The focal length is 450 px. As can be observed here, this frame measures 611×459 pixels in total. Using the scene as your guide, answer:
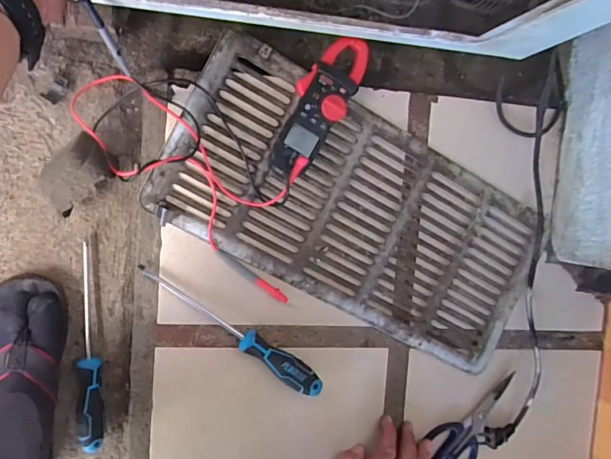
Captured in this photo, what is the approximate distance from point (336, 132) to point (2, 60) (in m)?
0.358

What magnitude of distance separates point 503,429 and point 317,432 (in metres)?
0.261

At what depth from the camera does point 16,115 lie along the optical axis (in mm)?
479

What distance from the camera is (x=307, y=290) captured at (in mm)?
556

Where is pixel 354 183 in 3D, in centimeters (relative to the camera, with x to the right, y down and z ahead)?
(5.8, -5.6, 56.1)

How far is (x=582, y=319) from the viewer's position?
0.693 meters

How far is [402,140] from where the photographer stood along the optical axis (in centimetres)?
58.0

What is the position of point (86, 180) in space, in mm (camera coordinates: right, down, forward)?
(-228, -51, 444)

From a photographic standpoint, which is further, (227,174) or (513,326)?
(513,326)

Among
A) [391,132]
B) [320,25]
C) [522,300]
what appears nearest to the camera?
[320,25]

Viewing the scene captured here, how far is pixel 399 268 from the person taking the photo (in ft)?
1.948

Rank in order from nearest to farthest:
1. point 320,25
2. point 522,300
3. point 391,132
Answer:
point 320,25
point 391,132
point 522,300

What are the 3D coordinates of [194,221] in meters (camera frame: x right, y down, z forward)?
(-0.129, -0.010, 0.509)

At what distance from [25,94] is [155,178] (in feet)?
0.580

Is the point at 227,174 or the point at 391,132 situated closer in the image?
the point at 227,174

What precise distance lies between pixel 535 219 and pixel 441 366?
0.759 feet

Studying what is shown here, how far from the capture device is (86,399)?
50.4 cm

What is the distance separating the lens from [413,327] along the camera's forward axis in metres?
0.599

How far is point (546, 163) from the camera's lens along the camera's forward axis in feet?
2.192

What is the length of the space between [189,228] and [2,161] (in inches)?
8.96

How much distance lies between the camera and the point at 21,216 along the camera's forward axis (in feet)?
1.608

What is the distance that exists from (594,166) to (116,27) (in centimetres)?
59.3

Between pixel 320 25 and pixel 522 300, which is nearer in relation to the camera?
pixel 320 25
